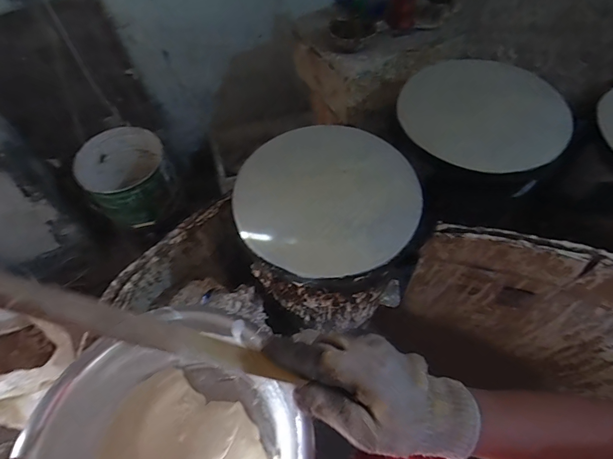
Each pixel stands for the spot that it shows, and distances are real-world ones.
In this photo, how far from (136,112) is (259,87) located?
54.9 centimetres

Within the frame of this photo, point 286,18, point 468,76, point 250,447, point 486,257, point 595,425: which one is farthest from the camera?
point 286,18

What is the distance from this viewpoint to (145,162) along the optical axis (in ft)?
5.20

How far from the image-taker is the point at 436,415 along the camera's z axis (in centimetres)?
27.9

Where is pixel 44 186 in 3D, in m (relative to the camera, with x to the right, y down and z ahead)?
(-0.976, -0.160, 1.377)

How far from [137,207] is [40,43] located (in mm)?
574

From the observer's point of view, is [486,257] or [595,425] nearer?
[595,425]

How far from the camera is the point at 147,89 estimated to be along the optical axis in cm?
145.8

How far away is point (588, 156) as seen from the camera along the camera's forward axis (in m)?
0.85

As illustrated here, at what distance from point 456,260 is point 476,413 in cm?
74.2

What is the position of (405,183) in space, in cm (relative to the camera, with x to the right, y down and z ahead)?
(21.2, -9.8, 78.9)

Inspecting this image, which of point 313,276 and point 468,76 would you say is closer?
point 313,276

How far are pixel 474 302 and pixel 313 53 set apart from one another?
0.96 m

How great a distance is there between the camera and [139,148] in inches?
59.83

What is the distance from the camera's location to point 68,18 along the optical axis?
1.19 meters

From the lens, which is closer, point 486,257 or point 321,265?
point 321,265

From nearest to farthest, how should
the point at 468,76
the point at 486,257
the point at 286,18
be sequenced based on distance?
the point at 486,257 < the point at 468,76 < the point at 286,18

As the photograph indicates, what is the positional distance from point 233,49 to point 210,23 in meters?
0.15

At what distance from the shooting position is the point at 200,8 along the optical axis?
1387mm

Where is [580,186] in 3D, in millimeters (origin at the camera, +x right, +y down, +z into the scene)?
(662, -104, 893)

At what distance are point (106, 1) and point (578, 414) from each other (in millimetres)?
1534

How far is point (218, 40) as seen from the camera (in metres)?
1.51

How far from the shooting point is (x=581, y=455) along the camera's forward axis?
28.5cm
